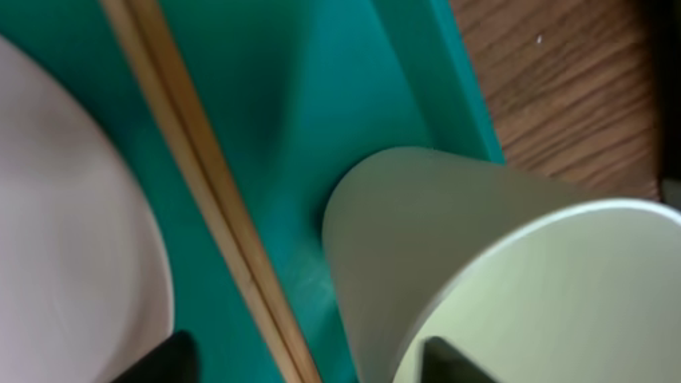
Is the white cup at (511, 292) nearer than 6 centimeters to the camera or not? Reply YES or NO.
NO

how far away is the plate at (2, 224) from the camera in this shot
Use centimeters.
12.8 centimeters

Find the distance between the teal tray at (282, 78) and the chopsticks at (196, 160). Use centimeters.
3.8 centimeters

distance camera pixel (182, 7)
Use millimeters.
124 millimeters

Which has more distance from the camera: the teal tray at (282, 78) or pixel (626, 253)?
The teal tray at (282, 78)

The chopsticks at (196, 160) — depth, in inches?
5.4 inches

